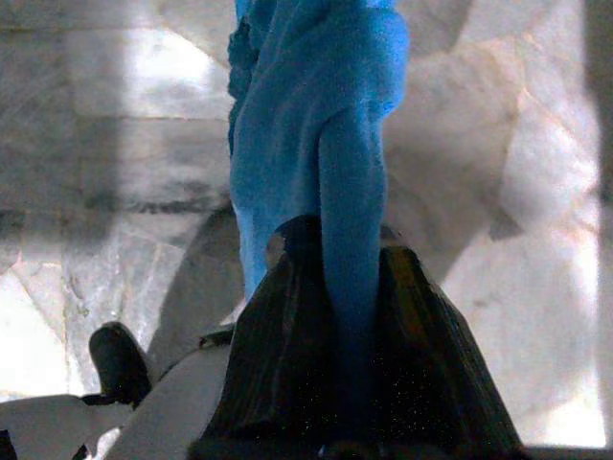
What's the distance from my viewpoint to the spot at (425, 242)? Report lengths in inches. 25.2 inches
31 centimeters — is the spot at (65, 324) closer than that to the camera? no
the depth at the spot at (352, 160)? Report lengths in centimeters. 7.0 centimeters
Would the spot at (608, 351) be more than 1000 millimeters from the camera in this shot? no
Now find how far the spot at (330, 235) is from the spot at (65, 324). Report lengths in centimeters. 71.6 centimeters
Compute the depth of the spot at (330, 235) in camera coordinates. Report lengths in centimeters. 6.7 centimeters
